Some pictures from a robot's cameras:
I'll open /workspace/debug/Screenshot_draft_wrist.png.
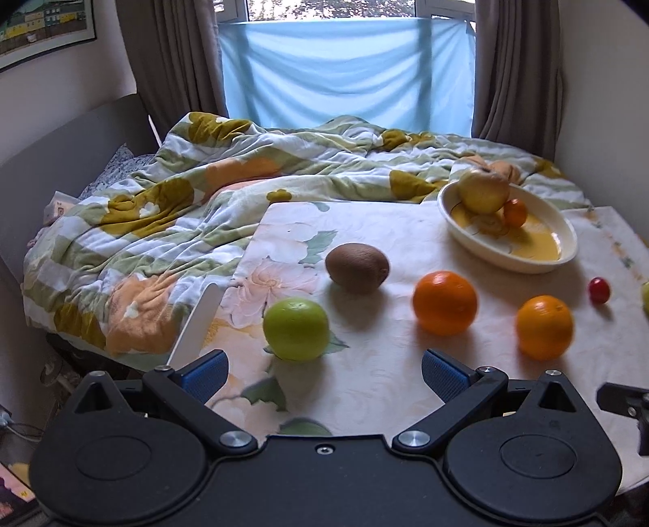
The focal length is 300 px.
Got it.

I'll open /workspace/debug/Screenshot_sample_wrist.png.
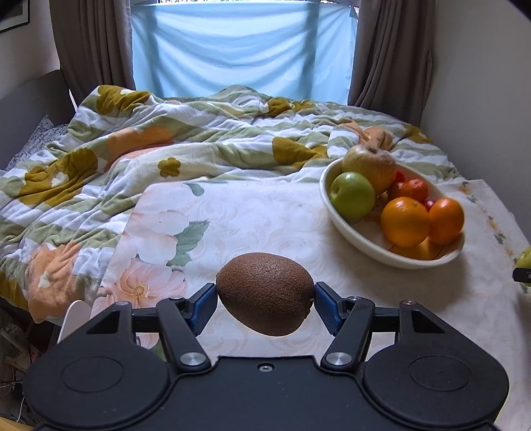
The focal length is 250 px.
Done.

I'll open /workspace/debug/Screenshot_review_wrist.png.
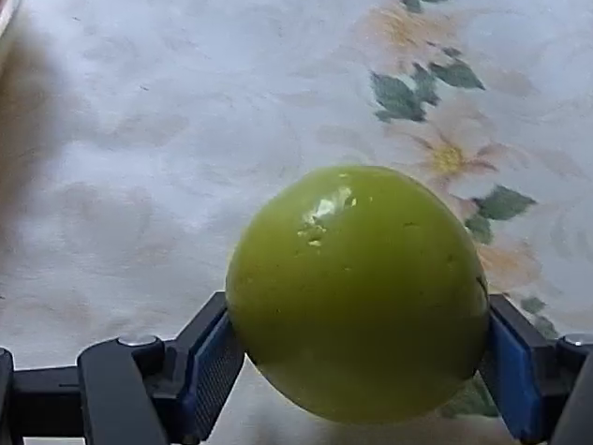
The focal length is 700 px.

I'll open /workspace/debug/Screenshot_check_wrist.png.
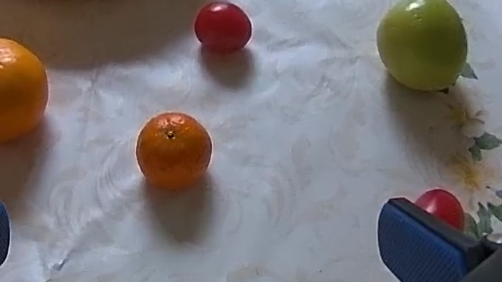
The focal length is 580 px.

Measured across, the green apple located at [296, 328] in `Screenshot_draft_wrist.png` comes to 4.9 cm.
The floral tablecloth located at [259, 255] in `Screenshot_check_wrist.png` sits 26.2 cm from the camera.
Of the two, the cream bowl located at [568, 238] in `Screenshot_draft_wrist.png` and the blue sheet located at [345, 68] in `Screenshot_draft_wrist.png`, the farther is the blue sheet.
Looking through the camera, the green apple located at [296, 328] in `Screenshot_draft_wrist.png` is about 21.6 cm away.
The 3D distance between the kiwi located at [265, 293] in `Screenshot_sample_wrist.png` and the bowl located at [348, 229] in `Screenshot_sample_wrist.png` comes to 13.5 cm.
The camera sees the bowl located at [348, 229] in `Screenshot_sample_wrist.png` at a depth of 22.7 cm.
